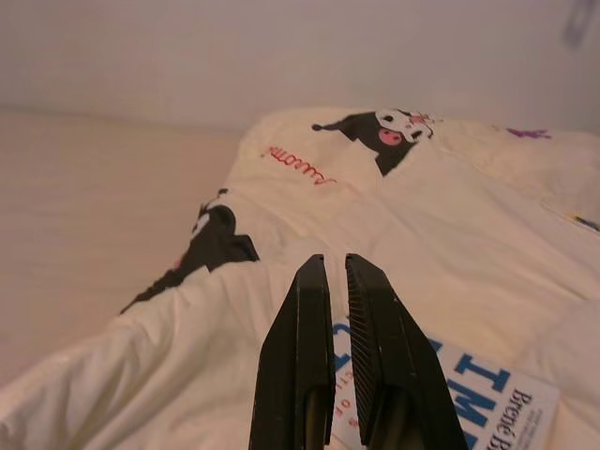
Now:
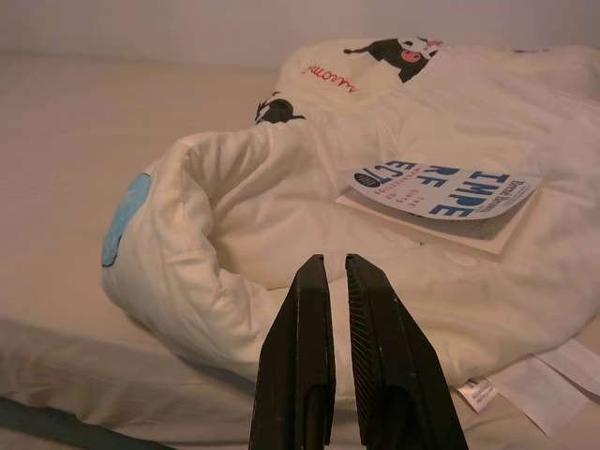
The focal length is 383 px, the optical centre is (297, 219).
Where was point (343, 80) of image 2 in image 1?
[309, 166]
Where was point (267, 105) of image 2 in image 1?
[208, 212]
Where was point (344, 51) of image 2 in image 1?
[312, 126]
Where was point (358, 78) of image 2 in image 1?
[328, 162]
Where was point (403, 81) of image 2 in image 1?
[381, 171]
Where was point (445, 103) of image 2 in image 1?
[428, 222]
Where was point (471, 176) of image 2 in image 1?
[456, 368]
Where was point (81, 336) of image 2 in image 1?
out of view
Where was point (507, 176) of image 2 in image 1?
[507, 376]
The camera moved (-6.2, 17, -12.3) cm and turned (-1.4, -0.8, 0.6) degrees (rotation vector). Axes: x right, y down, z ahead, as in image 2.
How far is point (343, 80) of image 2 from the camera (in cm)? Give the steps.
In image 1: (309, 166)
Lens distortion: small
Without the rotation = (309, 166) rotated by (1.4, 0.8, -0.6) degrees = (314, 156)
Disparity in y = 156 - 80 = 76 px
Pixels from centre = 156 - 219 = -63 px
Depth = (focal length · move down - pixels from centre · move ahead) / disparity = (383 · 17 - (-63) · (-12.3)) / 76 = (6511 - 774.9) / 76 = 5736.1 / 76 = 75.5 cm
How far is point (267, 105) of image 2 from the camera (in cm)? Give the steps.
In image 1: (208, 212)
Lens distortion: small
Without the rotation = (208, 212) rotated by (1.4, 0.8, -0.6) degrees = (213, 204)
Disparity in y = 204 - 105 = 99 px
Pixels from centre = 204 - 219 = -15 px
Depth = (focal length · move down - pixels from centre · move ahead) / disparity = (383 · 17 - (-15) · (-12.3)) / 99 = (6511 - 184.5) / 99 = 6326.5 / 99 = 63.9 cm
